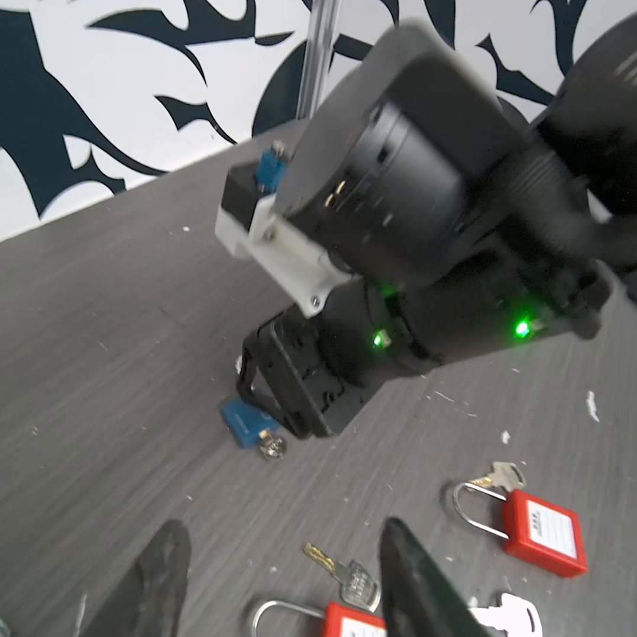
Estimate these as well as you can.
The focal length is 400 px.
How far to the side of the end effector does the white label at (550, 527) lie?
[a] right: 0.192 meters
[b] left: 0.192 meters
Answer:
a
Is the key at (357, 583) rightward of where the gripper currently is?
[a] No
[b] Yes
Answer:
b
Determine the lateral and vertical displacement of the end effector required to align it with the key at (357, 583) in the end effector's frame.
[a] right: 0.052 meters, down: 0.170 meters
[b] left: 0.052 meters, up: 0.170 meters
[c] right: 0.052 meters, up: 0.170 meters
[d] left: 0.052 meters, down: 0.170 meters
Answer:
a
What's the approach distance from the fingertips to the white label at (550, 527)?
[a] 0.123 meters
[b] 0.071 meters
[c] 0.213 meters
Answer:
a
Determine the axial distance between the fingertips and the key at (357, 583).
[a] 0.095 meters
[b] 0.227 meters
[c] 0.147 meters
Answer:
a
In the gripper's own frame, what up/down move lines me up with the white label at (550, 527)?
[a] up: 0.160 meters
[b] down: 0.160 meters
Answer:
b
